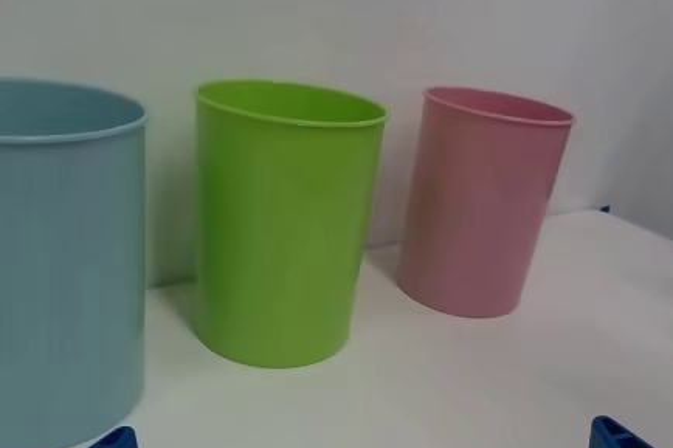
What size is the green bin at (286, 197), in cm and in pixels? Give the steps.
True size ≈ 25.6 cm
Edges: (291, 84), (291, 365)
Size in the image = 365 - 84 = 281 px
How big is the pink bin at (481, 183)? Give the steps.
True size ≈ 25.7 cm
Edges: (464, 314), (501, 93)
Size in the image = sqrt((501 - 464)^2 + (314 - 93)^2) = 224 px
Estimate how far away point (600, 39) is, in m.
0.873
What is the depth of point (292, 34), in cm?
58.4
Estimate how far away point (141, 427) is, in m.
0.433
